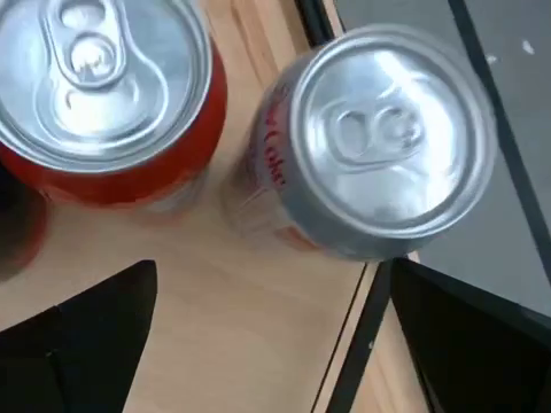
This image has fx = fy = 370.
From the viewpoint of this photo, pixel column 78, row 313 is 6.8 centimeters away.
The depth at pixel column 451, row 384 is 8.5 centimeters.
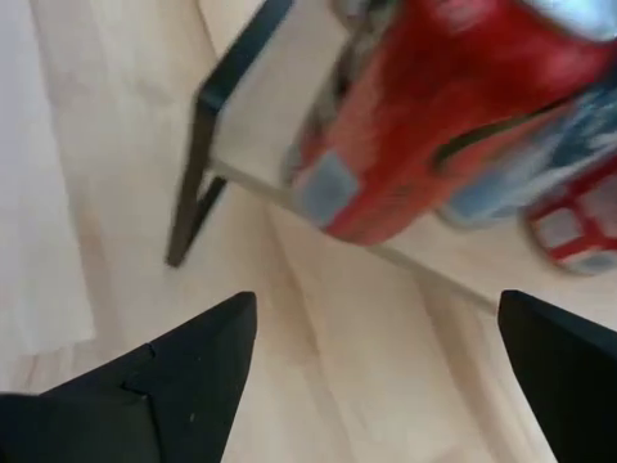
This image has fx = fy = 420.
From the viewpoint of this photo, pixel column 115, row 238 is 30.3 centimeters away.
The depth at pixel column 418, row 436 is 31.8 centimeters.
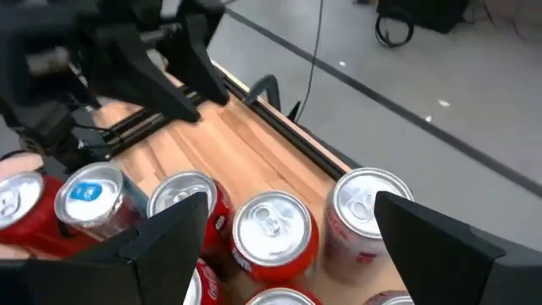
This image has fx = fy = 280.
From the viewpoint of this photo, pixel column 536, row 90 is 161.8 centimeters away.
The depth at pixel column 113, row 152 is 59.7 centimeters.
